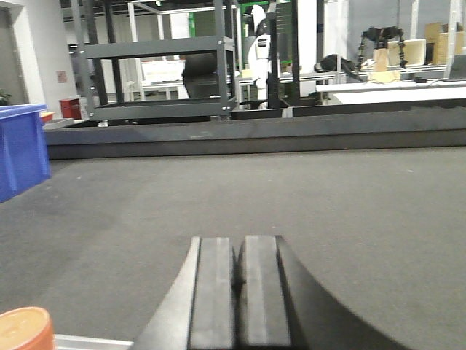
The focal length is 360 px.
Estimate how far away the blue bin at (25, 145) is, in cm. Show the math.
Real span ≈ 17.7 cm
Edges: (25, 105), (25, 189)
Apparent span = 189 - 105 = 84 px
Depth = focal length · real span / apparent span = 360 · 17.7 / 84 = 75.9 cm
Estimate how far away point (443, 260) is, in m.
0.411
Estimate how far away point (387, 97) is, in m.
1.801
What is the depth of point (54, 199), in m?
0.706
